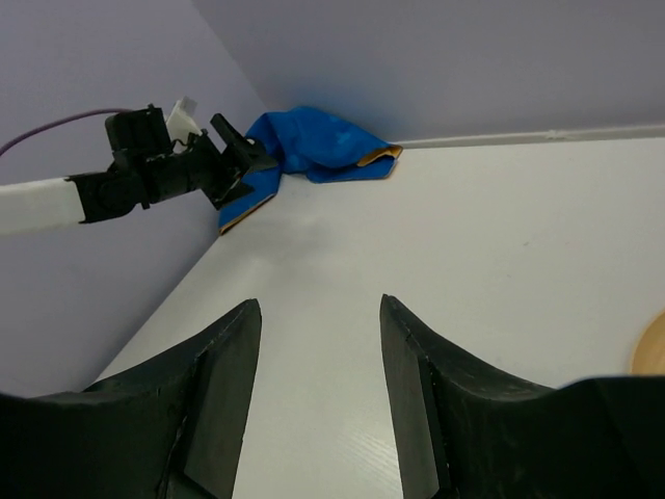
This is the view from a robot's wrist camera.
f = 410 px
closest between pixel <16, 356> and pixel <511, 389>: pixel <511, 389>
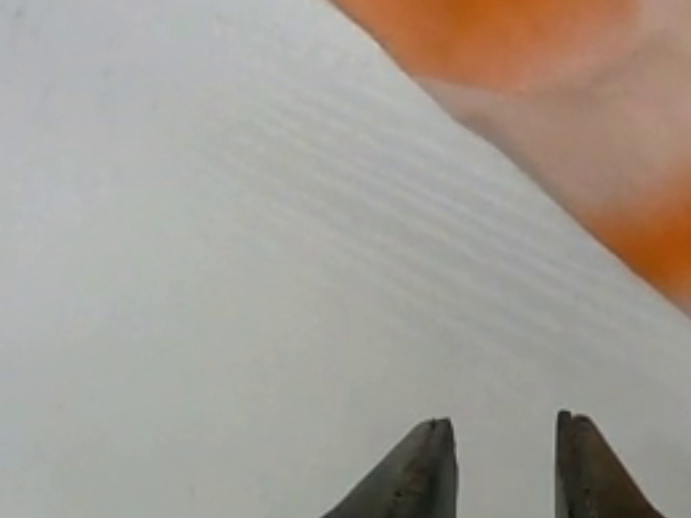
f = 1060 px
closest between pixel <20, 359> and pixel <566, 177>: pixel <566, 177>
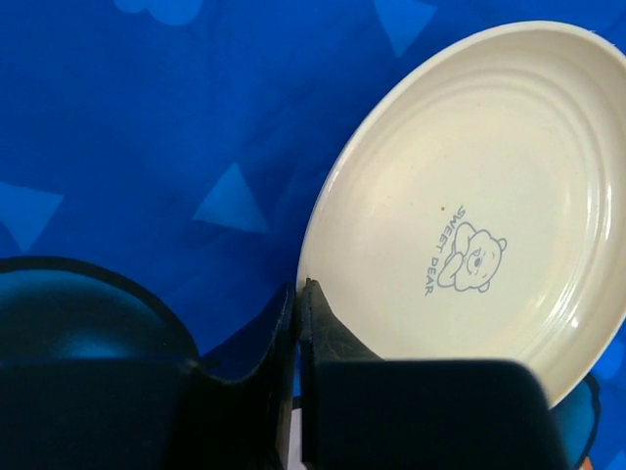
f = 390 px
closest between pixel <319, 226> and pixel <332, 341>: pixel <332, 341>
